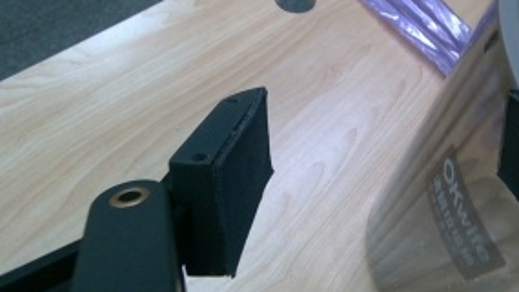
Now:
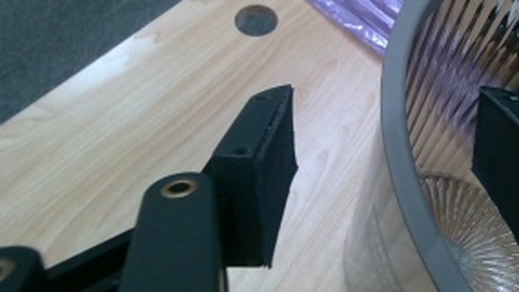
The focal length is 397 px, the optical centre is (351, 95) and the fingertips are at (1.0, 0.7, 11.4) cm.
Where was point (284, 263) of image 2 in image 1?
[306, 232]
